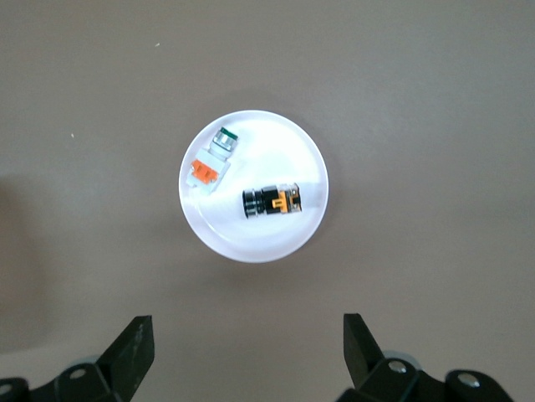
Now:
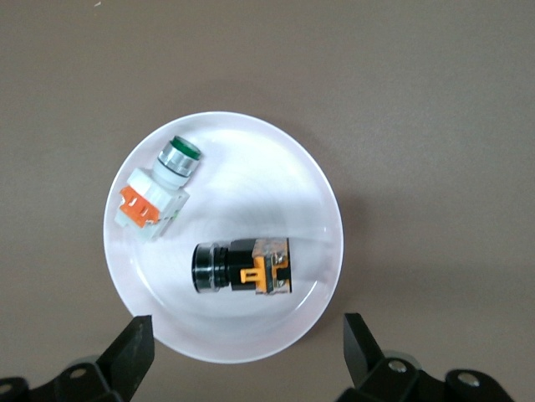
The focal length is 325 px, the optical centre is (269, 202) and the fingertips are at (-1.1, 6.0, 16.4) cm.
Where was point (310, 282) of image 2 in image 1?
[310, 208]
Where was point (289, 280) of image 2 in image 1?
[299, 204]
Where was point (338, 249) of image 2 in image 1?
[325, 187]
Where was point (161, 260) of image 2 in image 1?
[215, 207]
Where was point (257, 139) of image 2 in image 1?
[271, 125]
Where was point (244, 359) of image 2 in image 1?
[271, 258]
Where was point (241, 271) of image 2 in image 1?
[272, 200]
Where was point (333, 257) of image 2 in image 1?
[322, 191]
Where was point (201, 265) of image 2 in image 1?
[249, 201]
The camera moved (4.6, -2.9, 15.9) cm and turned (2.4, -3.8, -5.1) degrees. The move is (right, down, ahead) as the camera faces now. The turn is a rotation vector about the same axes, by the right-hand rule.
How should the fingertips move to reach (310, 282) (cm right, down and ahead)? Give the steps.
Match in image 1: (310, 208)
Lens distortion: small
Corrected for the turn = (310, 208) rotated by (-2.4, 3.8, 5.1) degrees = (331, 226)
Disparity in y = 226 − 282 = -56 px
Pixels from centre = 226 − 202 = 24 px
Depth = (focal length × move down − pixels from centre × move ahead) ÷ disparity = (325 × (-2.9) − 24 × 15.9) ÷ (-56) = (-942.5 − 381.6) ÷ (-56) = -1324.1 ÷ (-56) = 23.6 cm
Right of the camera = (x − centre x) × depth ÷ focal length = (310 − 269) × 23.6 ÷ 325 = 3.0 cm
Down from the camera = (y − centre y) × depth ÷ focal length = (282 − 202) × 23.6 ÷ 325 = 5.8 cm
Offset = (right, down, depth) − fingertips = (3.0, 5.8, 23.6) − (-1.1, 6.0, 16.4) = (4.1, -0.2, 7.2) cm
Would closing now pinch that exact spot? no
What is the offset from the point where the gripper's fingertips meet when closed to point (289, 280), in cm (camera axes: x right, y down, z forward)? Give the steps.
Match in image 1: (299, 204)
Lens distortion: small
Corrected for the turn = (299, 204) rotated by (-2.4, 3.8, 5.1) degrees = (320, 221)
Disparity in y = 221 − 280 = -59 px
Pixels from centre = 221 − 202 = 19 px
Depth = (focal length × move down − pixels from centre × move ahead) ÷ disparity = (325 × (-2.9) − 19 × 15.9) ÷ (-59) = (-942.5 − 302.1) ÷ (-59) = -1244.6 ÷ (-59) = 21.1 cm
Right of the camera = (x − centre x) × depth ÷ focal length = (289 − 269) × 21.1 ÷ 325 = 1.3 cm
Down from the camera = (y − centre y) × depth ÷ focal length = (280 − 202) × 21.1 ÷ 325 = 5.1 cm
Offset = (right, down, depth) − fingertips = (1.3, 5.1, 21.1) − (-1.1, 6.0, 16.4) = (2.4, -0.9, 4.7) cm
Would closing now pinch that exact spot? no
